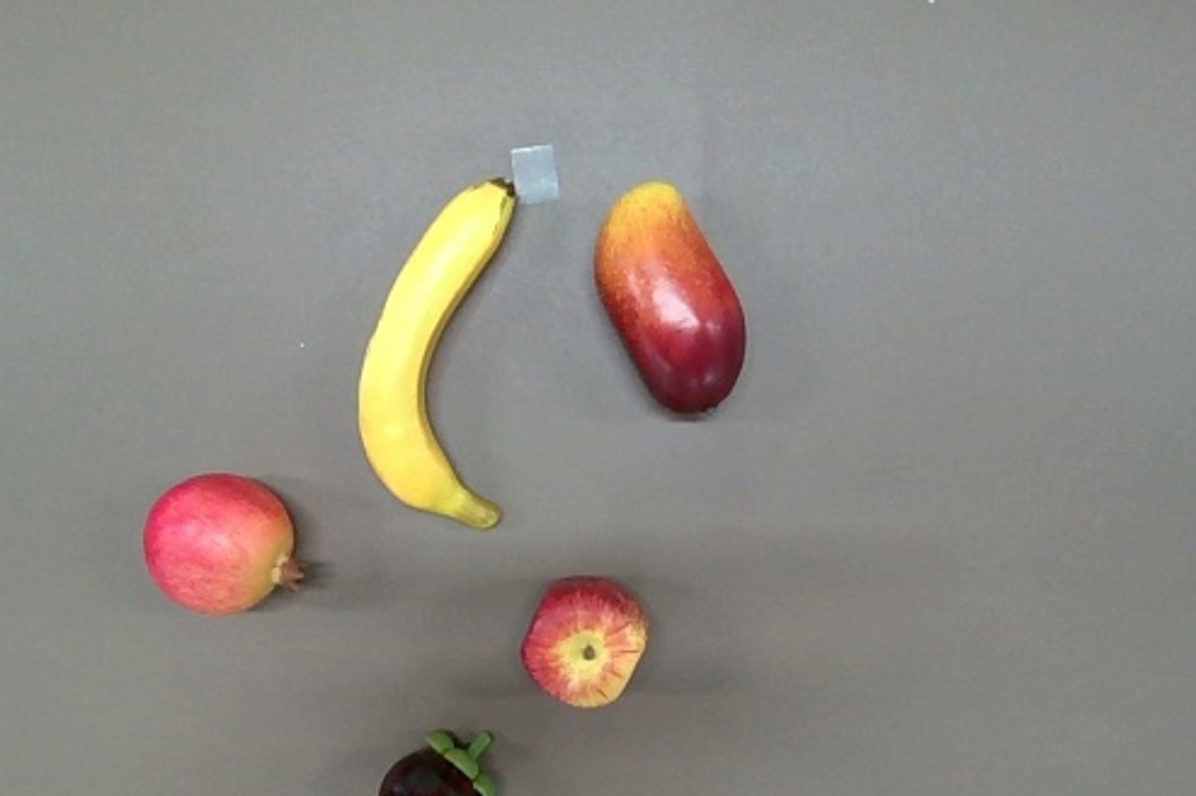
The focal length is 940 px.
Starting a slow upward pan at the bottom of the picture, which would a viewer see before the other: the banana or the red apple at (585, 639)?
1. the banana
2. the red apple
2
Treating the picture as a map oriented with south at the top, which is further south: the red apple or the banana?
1. the red apple
2. the banana
2
